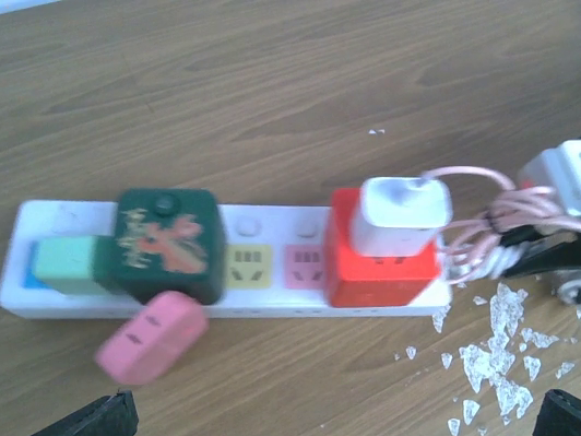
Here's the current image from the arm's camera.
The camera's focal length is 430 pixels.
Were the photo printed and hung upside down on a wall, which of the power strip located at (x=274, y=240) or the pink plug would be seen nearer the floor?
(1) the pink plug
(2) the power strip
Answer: 2
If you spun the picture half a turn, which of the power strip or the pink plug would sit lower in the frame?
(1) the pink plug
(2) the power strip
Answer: 2
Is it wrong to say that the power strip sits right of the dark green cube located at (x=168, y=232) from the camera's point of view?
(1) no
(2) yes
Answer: 1
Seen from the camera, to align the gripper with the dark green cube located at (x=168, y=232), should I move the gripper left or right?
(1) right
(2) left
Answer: 2
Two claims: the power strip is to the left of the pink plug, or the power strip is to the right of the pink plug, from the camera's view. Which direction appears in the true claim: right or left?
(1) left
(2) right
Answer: 2
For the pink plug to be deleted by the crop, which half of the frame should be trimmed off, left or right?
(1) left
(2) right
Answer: 1
